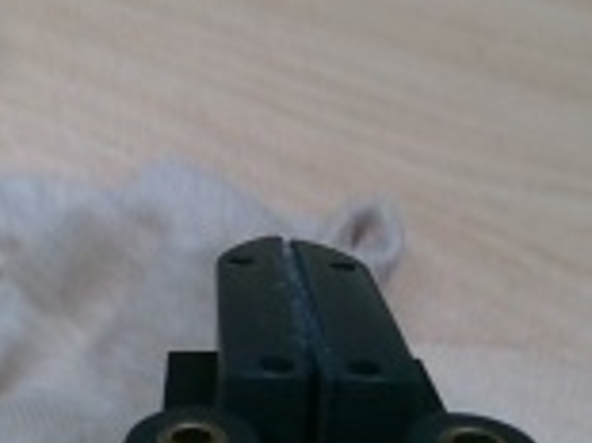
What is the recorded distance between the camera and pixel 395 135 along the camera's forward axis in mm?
178

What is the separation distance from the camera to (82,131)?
0.553 ft

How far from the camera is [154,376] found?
12.9cm

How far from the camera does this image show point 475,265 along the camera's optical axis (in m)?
0.16

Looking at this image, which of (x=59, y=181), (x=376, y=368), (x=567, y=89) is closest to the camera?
(x=376, y=368)

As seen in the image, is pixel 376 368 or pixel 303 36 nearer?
pixel 376 368

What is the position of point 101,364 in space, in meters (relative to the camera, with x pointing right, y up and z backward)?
(-0.032, -0.023, -0.131)

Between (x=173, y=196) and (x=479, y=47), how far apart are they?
3.23 inches

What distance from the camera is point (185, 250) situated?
0.487ft

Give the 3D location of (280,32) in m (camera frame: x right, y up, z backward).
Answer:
(-0.004, 0.043, -0.192)

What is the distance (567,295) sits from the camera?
159 mm

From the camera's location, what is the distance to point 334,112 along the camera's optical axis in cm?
18.0

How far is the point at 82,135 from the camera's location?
16.8 centimetres

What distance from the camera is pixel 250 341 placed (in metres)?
0.08

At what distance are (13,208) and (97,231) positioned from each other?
2.1 cm

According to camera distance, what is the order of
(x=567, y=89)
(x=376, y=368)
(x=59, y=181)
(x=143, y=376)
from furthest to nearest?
(x=567, y=89) > (x=59, y=181) > (x=143, y=376) > (x=376, y=368)

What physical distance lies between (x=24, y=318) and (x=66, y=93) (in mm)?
55

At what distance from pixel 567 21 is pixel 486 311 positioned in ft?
0.28

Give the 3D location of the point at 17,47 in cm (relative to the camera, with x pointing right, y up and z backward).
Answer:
(-6.2, 3.8, -18.1)

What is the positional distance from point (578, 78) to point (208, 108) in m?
0.08

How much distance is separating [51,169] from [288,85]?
5.4 centimetres

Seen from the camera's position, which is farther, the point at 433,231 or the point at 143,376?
the point at 433,231
